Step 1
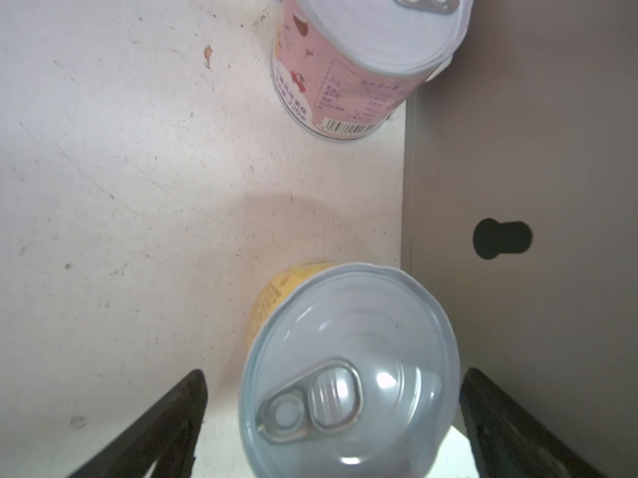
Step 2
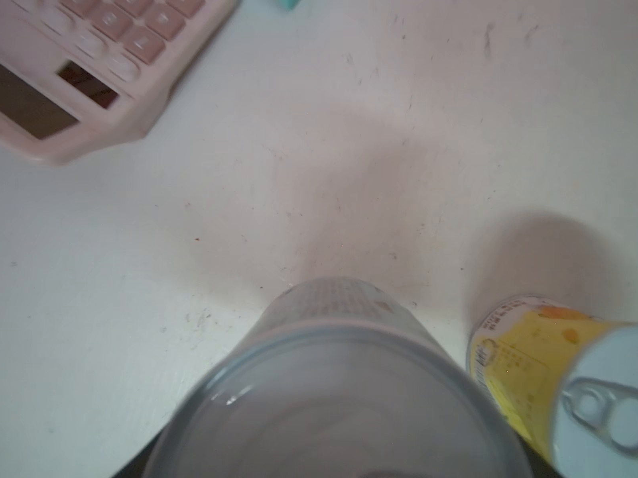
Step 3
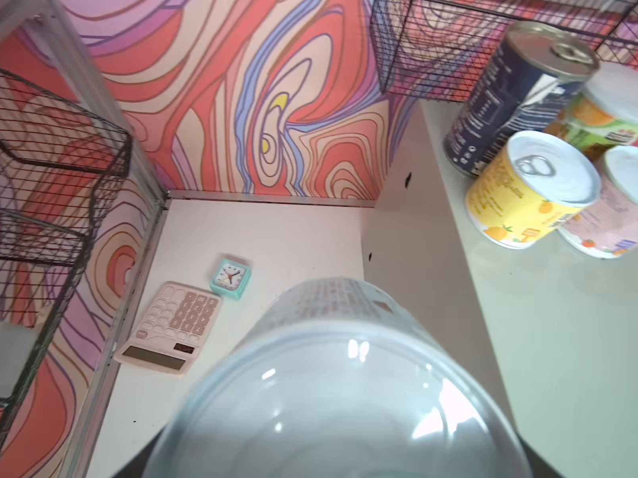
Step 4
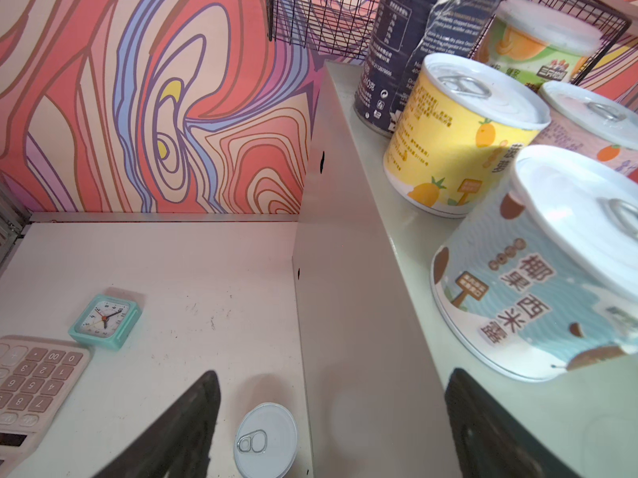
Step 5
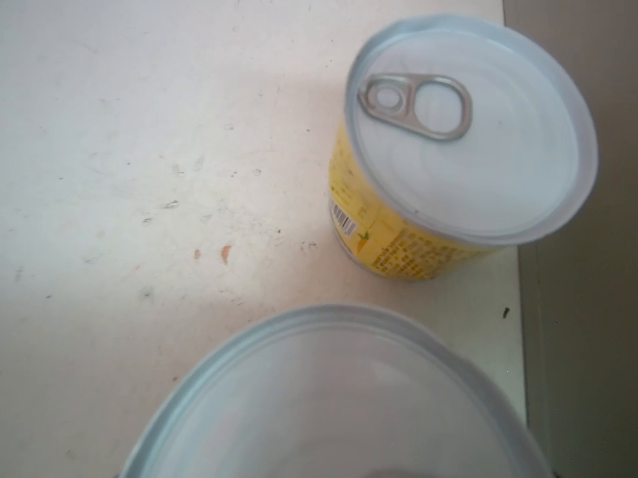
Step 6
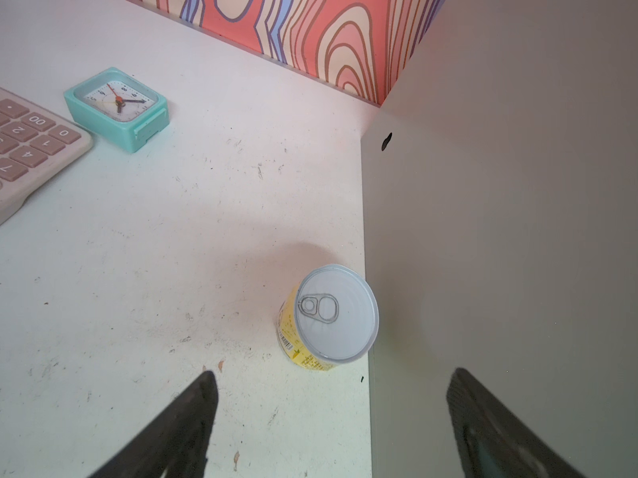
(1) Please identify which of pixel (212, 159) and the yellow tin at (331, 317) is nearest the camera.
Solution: That's the yellow tin at (331, 317).
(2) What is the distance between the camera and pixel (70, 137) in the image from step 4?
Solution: The camera is 44.8 cm from pixel (70, 137) in the image from step 4.
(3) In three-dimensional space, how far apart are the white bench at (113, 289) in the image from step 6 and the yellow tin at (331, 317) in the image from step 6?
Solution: Best guess: 17.7 cm.
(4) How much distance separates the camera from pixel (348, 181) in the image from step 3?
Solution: The depth is 67.5 cm.
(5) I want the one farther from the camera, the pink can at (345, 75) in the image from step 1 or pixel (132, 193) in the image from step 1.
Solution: Pixel (132, 193) in the image from step 1 is further away.
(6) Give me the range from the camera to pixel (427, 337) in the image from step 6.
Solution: Pixel (427, 337) in the image from step 6 sits about 20.1 cm away.
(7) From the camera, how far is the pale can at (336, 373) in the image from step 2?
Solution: Roughly 5.8 cm from the viewpoint.
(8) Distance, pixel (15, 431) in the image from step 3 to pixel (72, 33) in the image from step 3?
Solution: It's about 52.8 cm.
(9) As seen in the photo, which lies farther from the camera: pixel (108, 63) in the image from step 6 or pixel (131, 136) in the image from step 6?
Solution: The more distant is pixel (108, 63) in the image from step 6.
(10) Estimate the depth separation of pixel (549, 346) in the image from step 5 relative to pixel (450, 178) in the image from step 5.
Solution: Something like 3.3 cm.
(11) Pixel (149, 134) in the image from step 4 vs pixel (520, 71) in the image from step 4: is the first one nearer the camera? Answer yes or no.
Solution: No
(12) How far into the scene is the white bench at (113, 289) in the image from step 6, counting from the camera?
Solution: It's roughly 22.6 cm from the lens.
